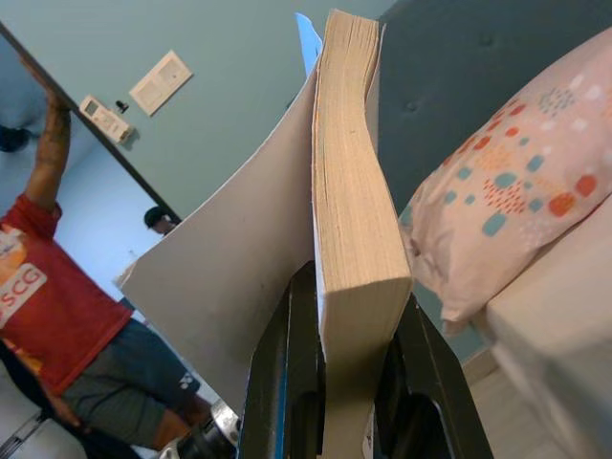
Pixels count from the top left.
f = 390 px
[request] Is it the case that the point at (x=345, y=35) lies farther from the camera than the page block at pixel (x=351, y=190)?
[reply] Yes.
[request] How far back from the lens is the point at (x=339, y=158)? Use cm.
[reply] 8.0
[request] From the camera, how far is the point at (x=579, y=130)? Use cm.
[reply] 54.8
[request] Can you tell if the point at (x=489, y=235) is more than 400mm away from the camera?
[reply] Yes.
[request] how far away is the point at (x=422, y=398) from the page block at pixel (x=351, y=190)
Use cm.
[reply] 3.8
